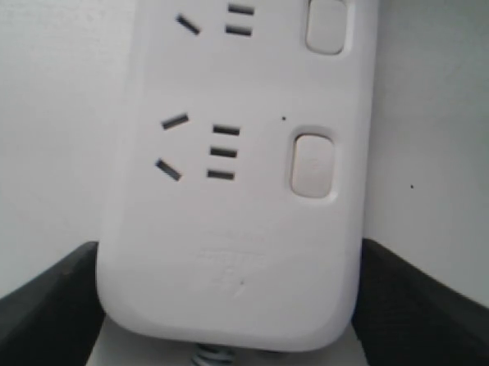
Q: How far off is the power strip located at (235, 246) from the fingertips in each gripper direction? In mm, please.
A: Right: 1 millimeter, up: 19 millimeters and back: 10 millimeters.
